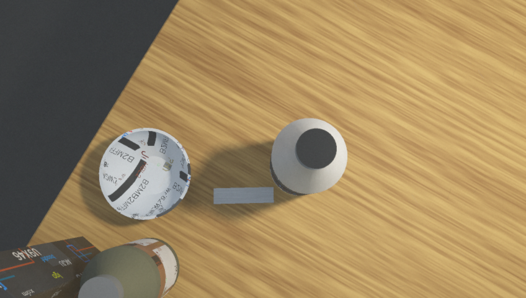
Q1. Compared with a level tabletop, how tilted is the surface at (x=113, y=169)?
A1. 58°

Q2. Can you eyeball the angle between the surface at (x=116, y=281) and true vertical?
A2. 3°

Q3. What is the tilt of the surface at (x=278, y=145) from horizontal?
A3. 62°

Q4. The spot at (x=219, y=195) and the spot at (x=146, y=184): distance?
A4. 8.1 cm

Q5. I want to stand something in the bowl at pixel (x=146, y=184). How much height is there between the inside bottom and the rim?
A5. 3.5 cm

